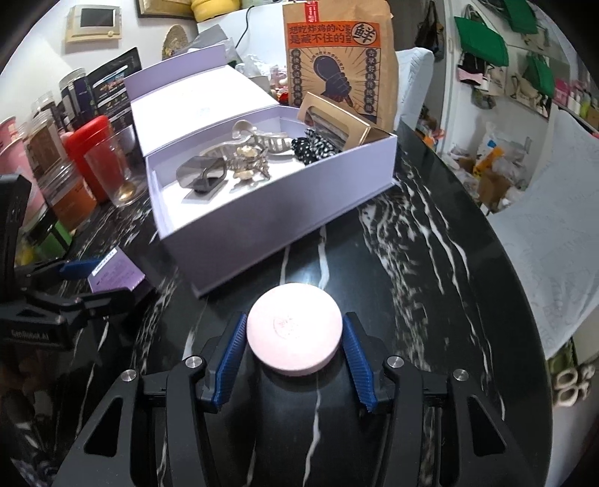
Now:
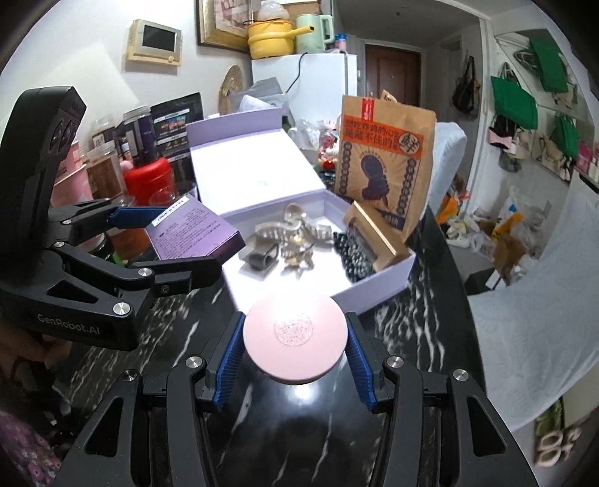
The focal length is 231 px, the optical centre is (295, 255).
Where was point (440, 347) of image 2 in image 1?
[459, 248]
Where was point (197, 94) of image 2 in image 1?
[134, 49]
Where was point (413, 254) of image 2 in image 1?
[393, 136]
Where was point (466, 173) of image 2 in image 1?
[438, 114]
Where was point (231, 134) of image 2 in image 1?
[173, 79]
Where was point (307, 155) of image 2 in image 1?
[256, 81]
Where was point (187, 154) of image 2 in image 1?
[128, 109]
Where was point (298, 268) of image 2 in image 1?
[251, 181]
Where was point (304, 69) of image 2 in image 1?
[253, 21]
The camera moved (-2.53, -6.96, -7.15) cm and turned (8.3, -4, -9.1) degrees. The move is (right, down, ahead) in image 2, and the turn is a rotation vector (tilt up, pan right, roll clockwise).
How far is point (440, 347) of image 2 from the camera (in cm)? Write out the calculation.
Match in image 1: (459, 248)
Lens distortion: too large to triangulate
Depth by eye ≈ 22.1 cm
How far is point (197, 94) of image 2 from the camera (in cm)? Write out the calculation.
Match in image 1: (134, 49)
Lens distortion: too large to triangulate
Depth by eye ≈ 38.5 cm
